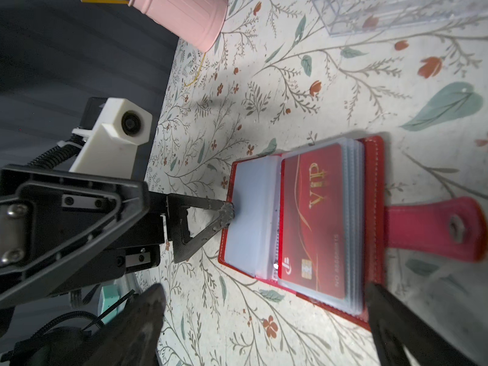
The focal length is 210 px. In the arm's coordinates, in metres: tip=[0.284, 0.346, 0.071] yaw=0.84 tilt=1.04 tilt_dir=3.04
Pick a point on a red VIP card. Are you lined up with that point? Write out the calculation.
Red VIP card: pixel (313, 243)
Where the gripper would land if lowered straight down: (319, 286)
Gap right in the image ≈ -0.002 m
Gap up in the image ≈ 0.023 m
Image right, in the arm's axes = (cos(yaw), sin(yaw)) = (cos(0.84), sin(0.84)) = (0.667, 0.745)
Image up, in the arm's axes = (-sin(yaw), cos(yaw)) = (-0.745, 0.667)
Move = gap right × image right + gap up × image up = -0.002 × (0.667, 0.745) + 0.023 × (-0.745, 0.667) = (-0.018, 0.014) m
Goal = tip + move = (0.284, 0.346) + (-0.018, 0.014) = (0.266, 0.360) m
Distance to move = √((-0.018)² + 0.014²) = 0.023 m
Lined up (within 0.02 m)? 0.023 ≥ 0.02, so no
